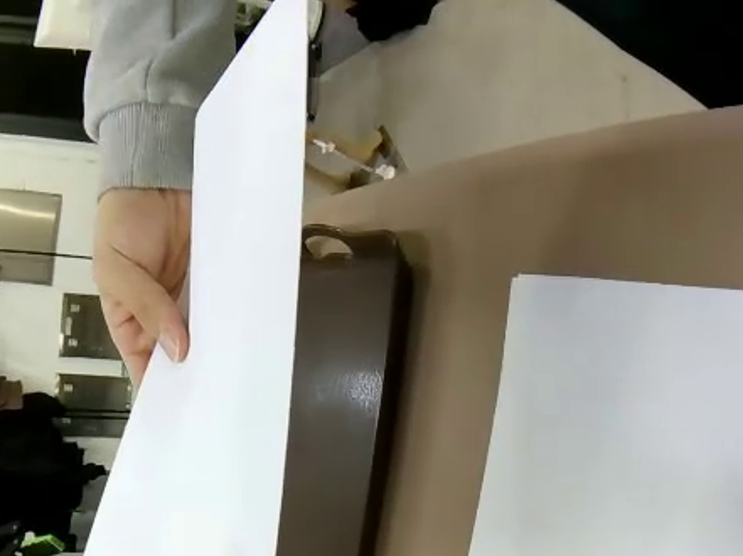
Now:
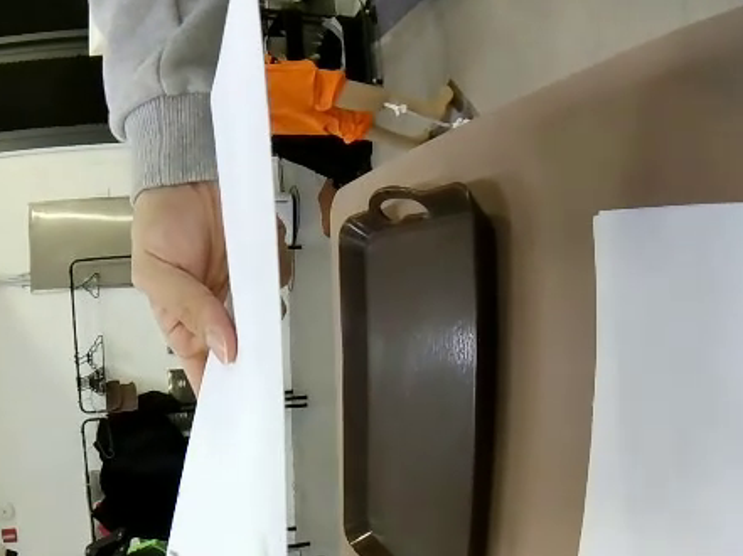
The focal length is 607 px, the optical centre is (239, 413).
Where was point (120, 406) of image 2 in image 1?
[4, 404]
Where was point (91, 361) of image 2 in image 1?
out of view
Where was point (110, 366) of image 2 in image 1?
out of view
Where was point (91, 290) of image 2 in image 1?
out of view
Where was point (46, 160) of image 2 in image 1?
out of view
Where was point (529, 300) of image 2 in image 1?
[439, 347]
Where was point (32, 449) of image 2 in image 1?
out of view
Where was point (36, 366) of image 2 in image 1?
out of view
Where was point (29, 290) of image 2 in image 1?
out of view
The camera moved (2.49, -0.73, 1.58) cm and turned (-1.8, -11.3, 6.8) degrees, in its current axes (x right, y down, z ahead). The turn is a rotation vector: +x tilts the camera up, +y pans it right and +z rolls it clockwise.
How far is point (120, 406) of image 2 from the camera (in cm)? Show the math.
In image 1: (4, 404)
Lens distortion: too large to triangulate
Depth by eye ≈ 398.6 cm
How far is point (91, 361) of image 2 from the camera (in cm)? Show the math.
In image 1: out of view, so can't triangulate
Depth by eye ≈ 391.0 cm
